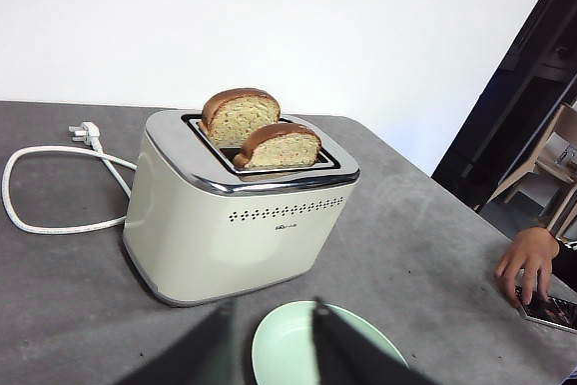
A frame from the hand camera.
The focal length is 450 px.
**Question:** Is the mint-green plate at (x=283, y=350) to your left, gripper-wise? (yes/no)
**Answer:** no

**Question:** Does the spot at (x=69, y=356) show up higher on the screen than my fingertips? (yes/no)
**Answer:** No.

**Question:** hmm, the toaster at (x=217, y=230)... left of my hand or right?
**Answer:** Looks like left.

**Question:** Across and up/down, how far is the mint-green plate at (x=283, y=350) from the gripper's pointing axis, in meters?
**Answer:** It's 0.011 m right and 0.242 m down.

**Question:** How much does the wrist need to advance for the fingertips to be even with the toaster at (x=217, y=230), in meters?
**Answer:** 0.300 m along the approach axis.

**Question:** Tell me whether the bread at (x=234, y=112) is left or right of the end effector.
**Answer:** The bread at (x=234, y=112)? left.

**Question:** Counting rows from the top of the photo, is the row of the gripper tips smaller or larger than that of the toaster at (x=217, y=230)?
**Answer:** The row number is larger for the gripper tips.

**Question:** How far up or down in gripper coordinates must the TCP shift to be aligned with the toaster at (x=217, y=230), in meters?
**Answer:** Shift 0.094 m down.

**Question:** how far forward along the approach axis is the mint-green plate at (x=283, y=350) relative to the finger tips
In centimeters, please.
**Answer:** 30.9 cm more.

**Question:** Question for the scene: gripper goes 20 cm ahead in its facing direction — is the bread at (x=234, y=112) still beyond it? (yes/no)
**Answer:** yes

